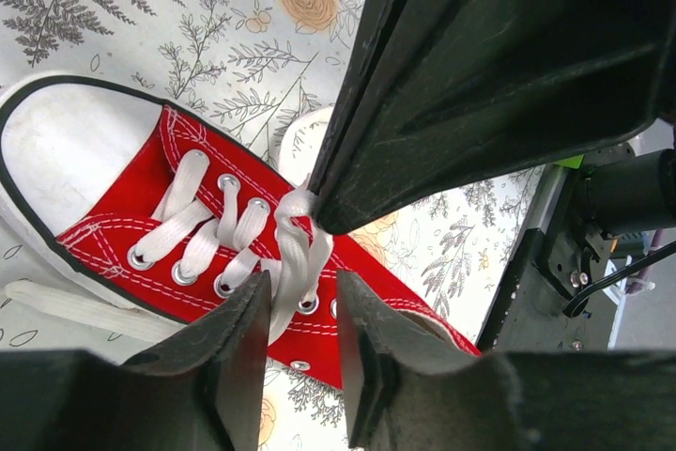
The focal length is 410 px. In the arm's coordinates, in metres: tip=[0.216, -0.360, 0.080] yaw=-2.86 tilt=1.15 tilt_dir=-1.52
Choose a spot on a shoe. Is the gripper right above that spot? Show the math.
Shoe: pixel (138, 197)
Spot straight below the gripper: (304, 280)
Error right in the picture ≈ -0.058 m
Error up in the picture ≈ 0.030 m
Picture right, in the arm's axes = (cos(yaw), sin(yaw)) = (cos(-2.86), sin(-2.86)) = (-0.961, -0.278)
Picture up, in the arm's axes = (-sin(yaw), cos(yaw)) = (0.278, -0.961)
Move = error right × picture right + error up × picture up = -0.058 × (-0.961, -0.278) + 0.030 × (0.278, -0.961) = (0.064, -0.013) m
New position = tip + move = (0.216, -0.360) + (0.064, -0.013) = (0.280, -0.373) m
Distance to move = √(0.064² + (-0.013)²) = 0.065 m
Lined up (within 0.02 m)? 0.065 ≥ 0.02, so no
